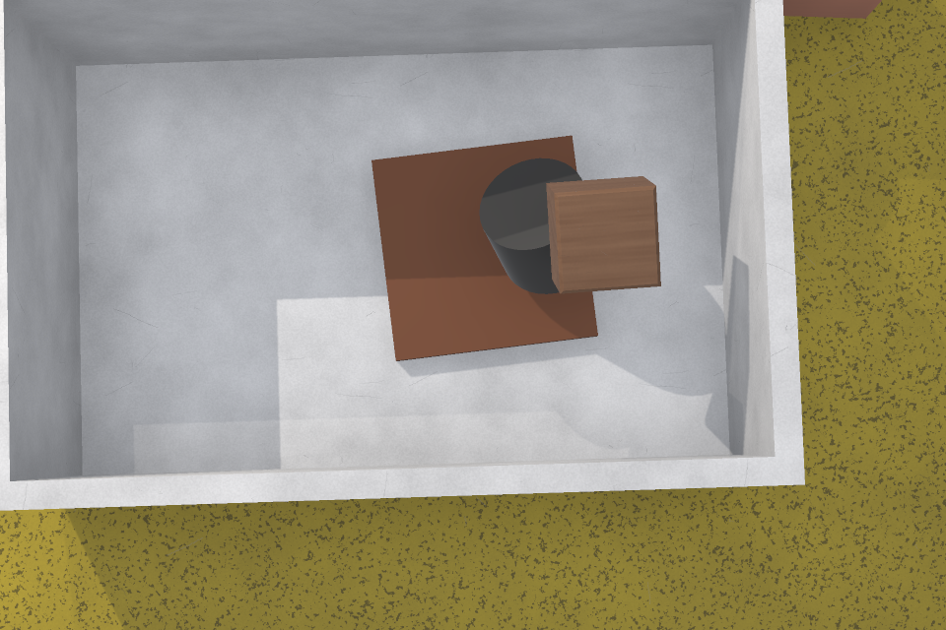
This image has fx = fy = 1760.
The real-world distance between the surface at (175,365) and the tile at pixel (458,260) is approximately 5.1 in.
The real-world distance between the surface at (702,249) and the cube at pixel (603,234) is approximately 4.4 in.
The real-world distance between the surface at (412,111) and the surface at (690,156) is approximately 4.8 in.
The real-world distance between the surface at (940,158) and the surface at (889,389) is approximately 4.1 in.
